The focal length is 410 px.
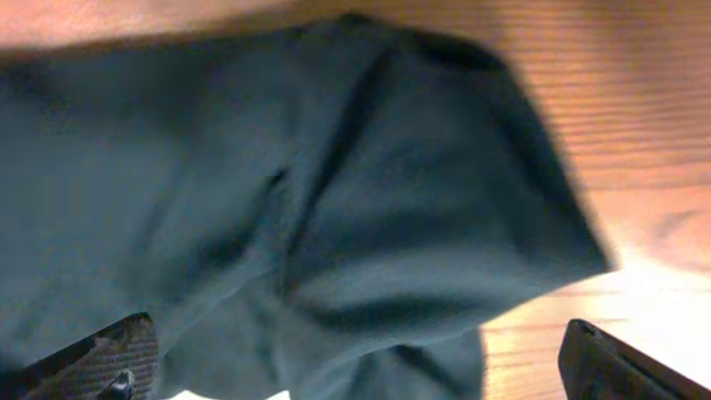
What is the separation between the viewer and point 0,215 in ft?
0.571

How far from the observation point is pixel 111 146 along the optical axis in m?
0.175

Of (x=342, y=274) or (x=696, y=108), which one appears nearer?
(x=342, y=274)

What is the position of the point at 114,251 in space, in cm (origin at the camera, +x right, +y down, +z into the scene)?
(-11.2, 2.4, 19.1)

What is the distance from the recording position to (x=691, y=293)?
0.271 m

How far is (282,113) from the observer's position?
0.183m

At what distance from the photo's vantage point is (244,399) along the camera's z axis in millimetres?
227

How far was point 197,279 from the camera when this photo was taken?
7.85 inches

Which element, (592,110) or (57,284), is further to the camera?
(592,110)

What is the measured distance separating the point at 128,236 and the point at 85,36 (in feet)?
0.282

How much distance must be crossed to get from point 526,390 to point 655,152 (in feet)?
0.552

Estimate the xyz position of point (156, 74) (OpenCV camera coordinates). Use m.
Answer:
(-0.082, -0.052, 0.169)

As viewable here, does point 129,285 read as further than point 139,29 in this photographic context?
Yes

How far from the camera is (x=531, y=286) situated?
20.4 cm

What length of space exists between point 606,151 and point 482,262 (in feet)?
0.323

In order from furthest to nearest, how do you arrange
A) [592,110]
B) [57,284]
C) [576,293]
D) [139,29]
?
[576,293] → [592,110] → [57,284] → [139,29]

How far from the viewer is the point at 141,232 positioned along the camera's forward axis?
0.622ft

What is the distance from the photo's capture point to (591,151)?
0.727 feet

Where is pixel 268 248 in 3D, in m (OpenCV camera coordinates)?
(-0.042, 0.024, 0.202)

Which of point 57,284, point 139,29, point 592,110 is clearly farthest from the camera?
point 592,110

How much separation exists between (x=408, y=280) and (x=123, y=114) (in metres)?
0.146

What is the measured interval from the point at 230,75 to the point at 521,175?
0.144m

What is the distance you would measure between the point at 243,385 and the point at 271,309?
0.161 feet
